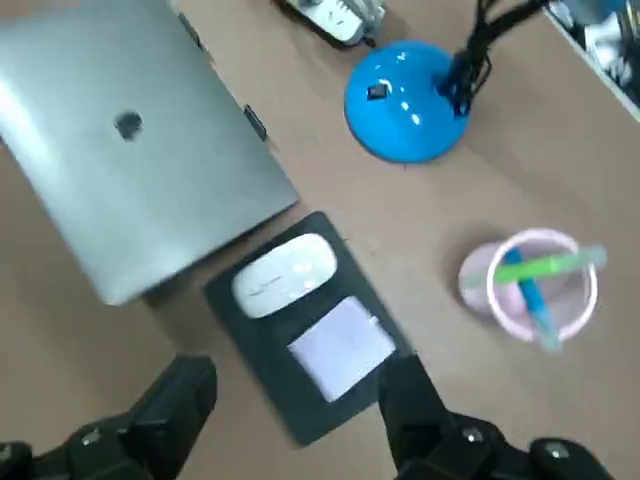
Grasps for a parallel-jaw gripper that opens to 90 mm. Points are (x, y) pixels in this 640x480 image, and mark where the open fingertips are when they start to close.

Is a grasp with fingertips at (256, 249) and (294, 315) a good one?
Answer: Yes

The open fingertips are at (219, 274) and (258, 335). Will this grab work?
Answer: No

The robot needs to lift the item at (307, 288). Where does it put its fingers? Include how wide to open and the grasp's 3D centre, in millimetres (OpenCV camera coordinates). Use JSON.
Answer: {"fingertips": [[267, 244], [305, 306]], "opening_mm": 77, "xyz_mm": [-39, 33, 411]}

